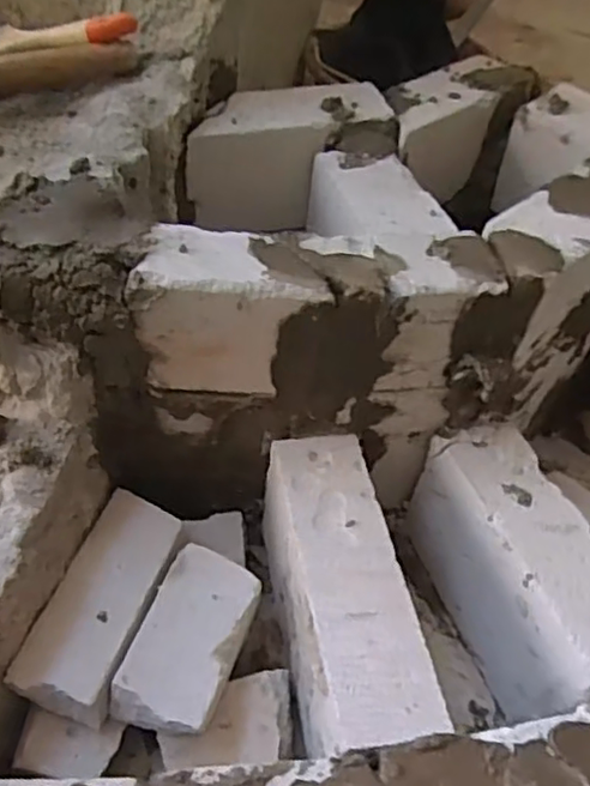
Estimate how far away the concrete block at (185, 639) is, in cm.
57.8
